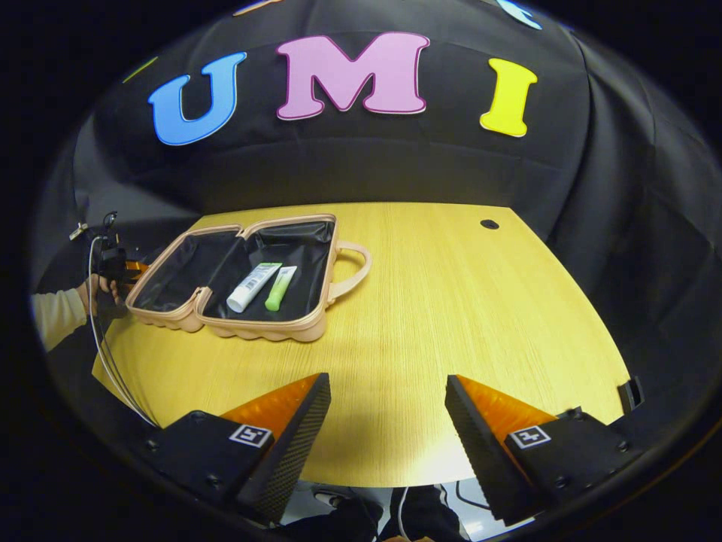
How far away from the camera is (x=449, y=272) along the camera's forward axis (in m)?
0.46

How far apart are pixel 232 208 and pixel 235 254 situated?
35.3 cm

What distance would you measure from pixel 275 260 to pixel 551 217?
36.52 inches

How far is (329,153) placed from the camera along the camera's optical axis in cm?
56.1

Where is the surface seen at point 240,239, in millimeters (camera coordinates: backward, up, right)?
(-490, 82, -273)

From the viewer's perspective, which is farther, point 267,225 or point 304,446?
point 267,225

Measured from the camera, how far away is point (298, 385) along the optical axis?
125 mm

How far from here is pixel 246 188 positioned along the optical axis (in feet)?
2.10

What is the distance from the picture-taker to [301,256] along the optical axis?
0.52m

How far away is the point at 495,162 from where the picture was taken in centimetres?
55.7

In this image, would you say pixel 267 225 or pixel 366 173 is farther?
pixel 366 173

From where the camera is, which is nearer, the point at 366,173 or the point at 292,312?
the point at 292,312

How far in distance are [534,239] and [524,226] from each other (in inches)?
3.23

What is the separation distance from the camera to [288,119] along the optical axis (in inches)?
18.09

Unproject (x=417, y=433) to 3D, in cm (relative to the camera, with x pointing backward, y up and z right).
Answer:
(-22.7, -22.8, 6.4)

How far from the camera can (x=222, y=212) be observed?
720 millimetres

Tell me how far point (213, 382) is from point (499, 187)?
90.7cm
